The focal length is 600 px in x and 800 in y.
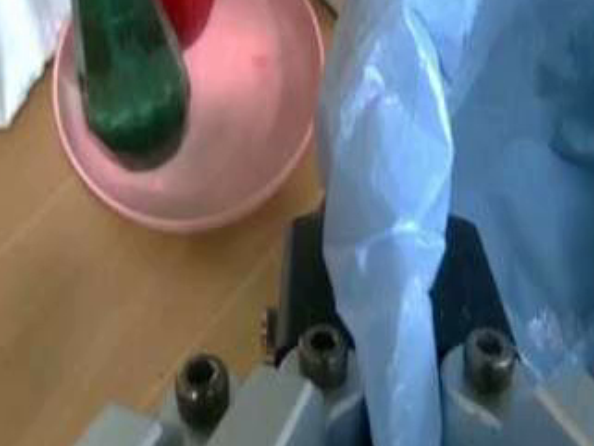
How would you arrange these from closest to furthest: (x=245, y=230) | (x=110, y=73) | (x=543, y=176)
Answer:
1. (x=543, y=176)
2. (x=110, y=73)
3. (x=245, y=230)

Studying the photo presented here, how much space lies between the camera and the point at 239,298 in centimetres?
44.7

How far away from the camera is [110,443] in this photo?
3.20 inches

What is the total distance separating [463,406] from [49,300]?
410 millimetres

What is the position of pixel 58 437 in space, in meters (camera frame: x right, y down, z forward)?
(-0.161, 0.108, 0.415)

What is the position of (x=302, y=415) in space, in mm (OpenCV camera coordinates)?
(1, 20, 83)

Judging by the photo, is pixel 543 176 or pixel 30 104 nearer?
pixel 543 176

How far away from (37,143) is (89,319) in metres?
0.121

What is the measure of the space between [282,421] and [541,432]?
0.034m

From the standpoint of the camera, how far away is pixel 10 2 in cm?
43.6

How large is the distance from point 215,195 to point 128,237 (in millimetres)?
70

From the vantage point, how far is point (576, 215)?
0.261 metres

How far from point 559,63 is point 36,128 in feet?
1.337

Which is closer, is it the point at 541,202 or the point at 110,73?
the point at 541,202

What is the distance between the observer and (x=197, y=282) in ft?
1.480

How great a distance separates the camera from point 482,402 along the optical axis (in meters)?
0.089

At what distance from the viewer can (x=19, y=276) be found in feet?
1.473

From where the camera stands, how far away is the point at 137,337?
43.7 centimetres

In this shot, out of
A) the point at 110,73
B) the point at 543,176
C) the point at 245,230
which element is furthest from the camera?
the point at 245,230

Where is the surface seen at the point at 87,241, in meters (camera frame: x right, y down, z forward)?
(-0.157, 0.010, 0.460)

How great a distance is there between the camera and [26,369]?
1.406 feet
